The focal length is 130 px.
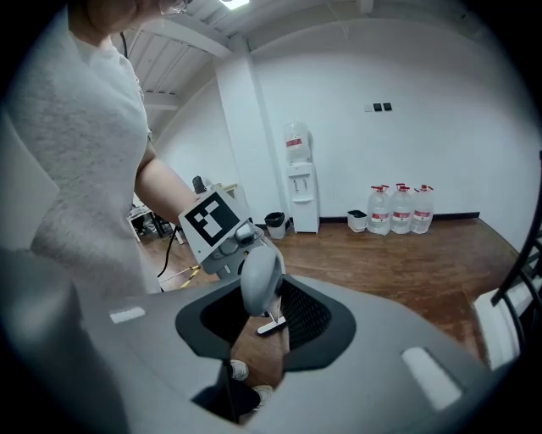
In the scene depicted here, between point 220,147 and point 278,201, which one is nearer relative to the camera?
point 278,201

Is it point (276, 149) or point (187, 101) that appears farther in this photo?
point (187, 101)

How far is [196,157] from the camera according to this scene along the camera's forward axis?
2.352 metres

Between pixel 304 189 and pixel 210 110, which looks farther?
pixel 210 110

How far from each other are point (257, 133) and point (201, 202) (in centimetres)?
164.4

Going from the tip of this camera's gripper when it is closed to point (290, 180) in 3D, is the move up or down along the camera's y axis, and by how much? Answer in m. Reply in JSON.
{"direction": "up", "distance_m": 0.415}

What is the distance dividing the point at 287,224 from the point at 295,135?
1.196m

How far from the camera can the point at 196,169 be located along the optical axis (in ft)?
8.203

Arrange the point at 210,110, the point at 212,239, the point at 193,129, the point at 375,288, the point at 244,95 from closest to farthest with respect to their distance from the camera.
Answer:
the point at 212,239
the point at 375,288
the point at 244,95
the point at 210,110
the point at 193,129

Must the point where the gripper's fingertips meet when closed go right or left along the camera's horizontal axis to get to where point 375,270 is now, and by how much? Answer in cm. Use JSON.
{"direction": "right", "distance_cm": 90.2}

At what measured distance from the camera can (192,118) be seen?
2.010m

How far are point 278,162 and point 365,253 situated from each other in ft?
4.960

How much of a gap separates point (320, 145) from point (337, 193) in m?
0.650

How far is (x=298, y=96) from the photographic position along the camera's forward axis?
1267 millimetres

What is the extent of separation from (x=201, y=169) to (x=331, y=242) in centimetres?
267.5

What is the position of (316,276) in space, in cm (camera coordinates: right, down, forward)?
(40.9, 56.2, 98.5)

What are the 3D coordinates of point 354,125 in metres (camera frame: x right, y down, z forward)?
(0.990, -0.982, 1.150)

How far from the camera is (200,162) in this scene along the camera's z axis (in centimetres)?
236.7

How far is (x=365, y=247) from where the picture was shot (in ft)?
3.665

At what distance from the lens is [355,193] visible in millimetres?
1444

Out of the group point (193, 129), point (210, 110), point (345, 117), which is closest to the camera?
point (345, 117)

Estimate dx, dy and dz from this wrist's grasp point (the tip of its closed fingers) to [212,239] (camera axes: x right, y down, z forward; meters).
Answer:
(-0.064, -0.016, 0.047)

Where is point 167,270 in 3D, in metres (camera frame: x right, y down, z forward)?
(-1.424, 0.851, 1.443)

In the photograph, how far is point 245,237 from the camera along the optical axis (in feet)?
0.572

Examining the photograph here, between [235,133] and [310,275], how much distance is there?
191.8 cm

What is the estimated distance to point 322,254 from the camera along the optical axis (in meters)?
1.220

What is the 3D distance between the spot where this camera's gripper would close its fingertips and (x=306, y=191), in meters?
1.467
